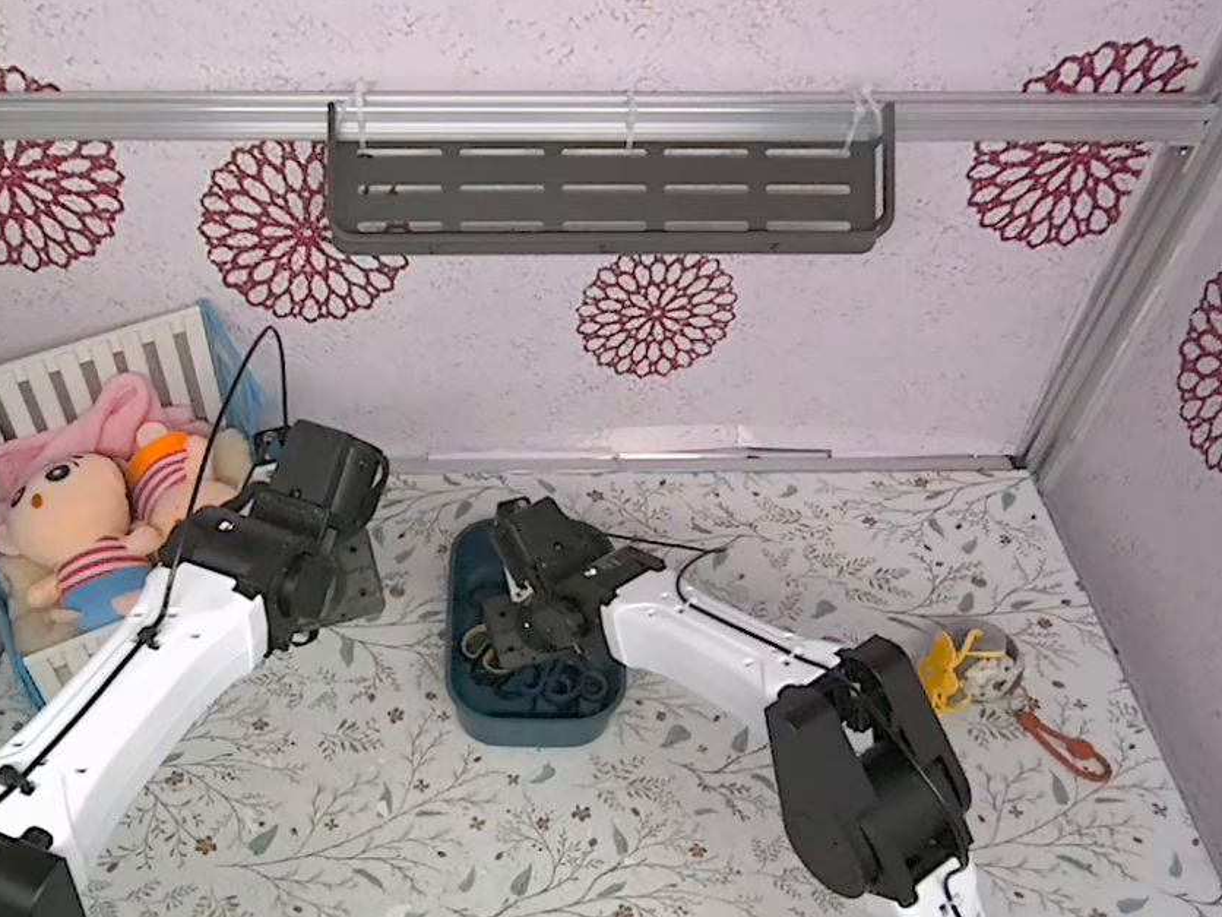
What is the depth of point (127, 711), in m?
0.512
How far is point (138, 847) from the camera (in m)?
0.950
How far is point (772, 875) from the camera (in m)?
0.930
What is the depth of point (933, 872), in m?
0.631
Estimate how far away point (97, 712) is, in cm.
51.0
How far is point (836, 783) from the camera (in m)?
0.605
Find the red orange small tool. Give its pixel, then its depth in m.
(1067, 749), 1.009 m
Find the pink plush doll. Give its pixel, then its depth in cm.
(57, 500), 98.5 cm
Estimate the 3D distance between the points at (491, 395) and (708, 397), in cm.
24.8
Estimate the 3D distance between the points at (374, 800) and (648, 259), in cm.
60.4
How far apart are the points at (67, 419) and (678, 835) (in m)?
0.718
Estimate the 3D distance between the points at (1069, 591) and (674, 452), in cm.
44.3
